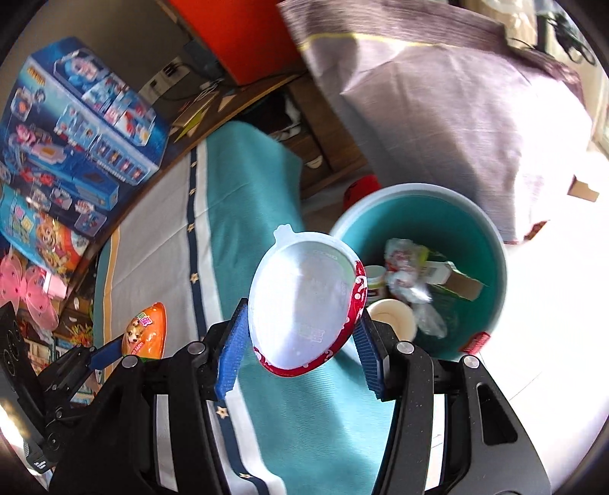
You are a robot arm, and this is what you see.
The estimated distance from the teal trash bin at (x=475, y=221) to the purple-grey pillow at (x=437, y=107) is 171 millimeters.
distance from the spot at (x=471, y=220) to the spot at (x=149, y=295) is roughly 493 millimeters
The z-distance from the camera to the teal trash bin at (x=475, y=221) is 226 millimeters.
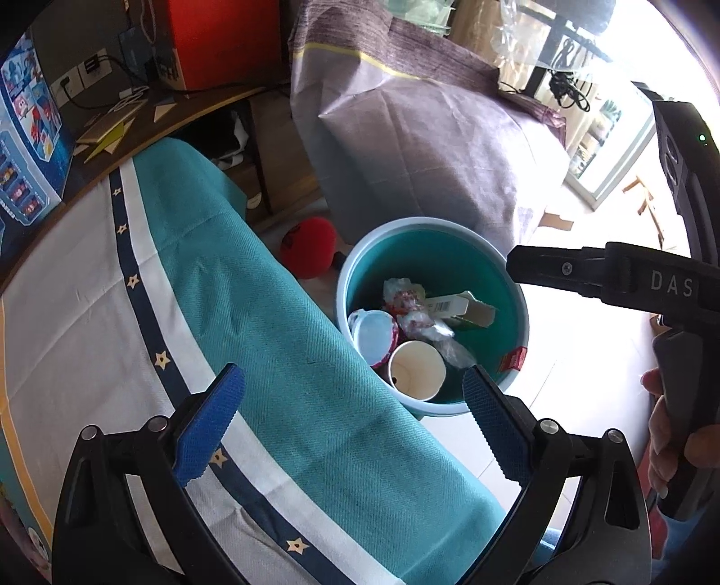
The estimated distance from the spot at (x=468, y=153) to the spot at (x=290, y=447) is 414 millimeters.
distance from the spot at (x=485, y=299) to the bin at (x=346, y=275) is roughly 205 millimeters
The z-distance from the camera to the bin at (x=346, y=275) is 288 millimeters.
